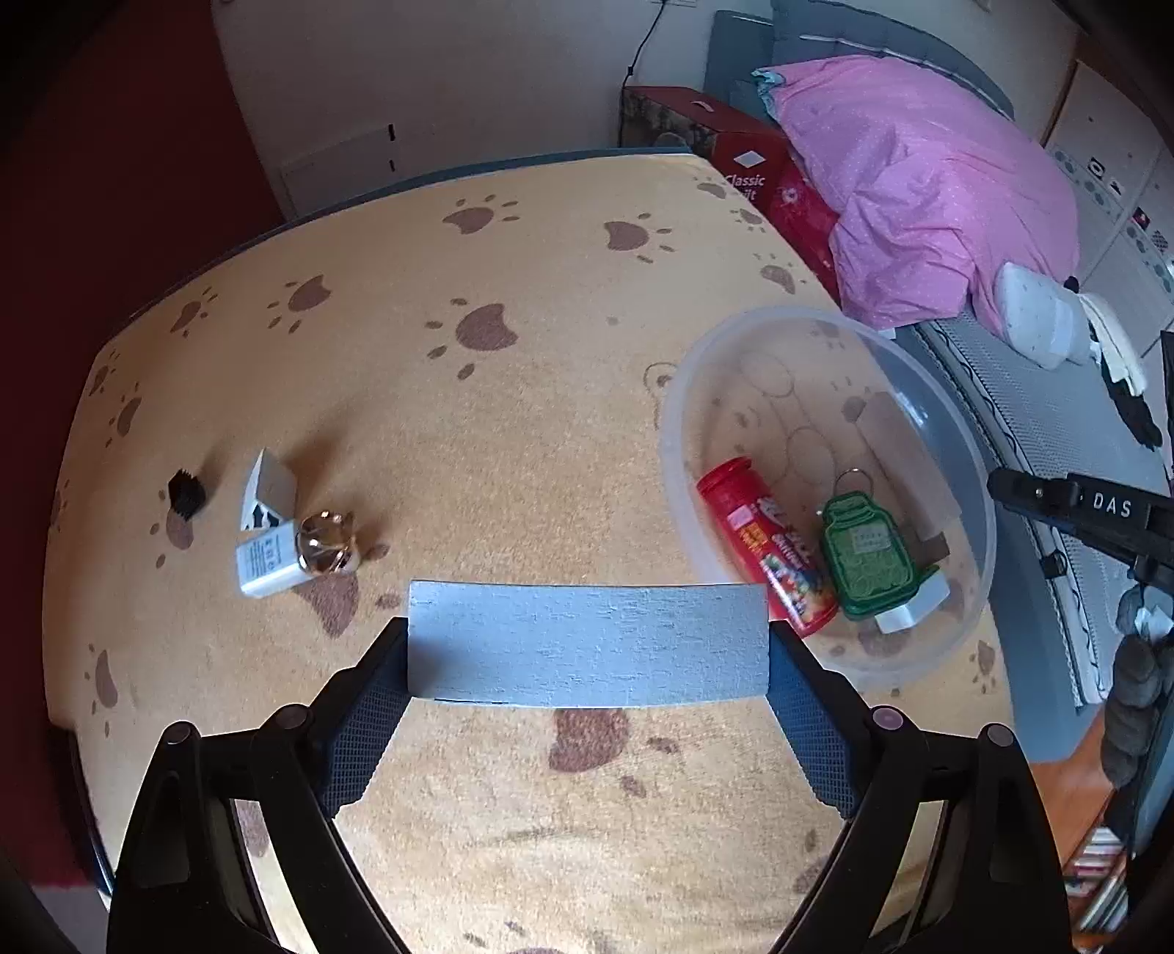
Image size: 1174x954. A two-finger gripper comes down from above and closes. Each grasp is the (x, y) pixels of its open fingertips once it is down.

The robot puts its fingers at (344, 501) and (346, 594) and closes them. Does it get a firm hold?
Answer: Yes

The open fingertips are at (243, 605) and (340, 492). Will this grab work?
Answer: Yes

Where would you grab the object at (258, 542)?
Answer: [[247, 600], [358, 515]]

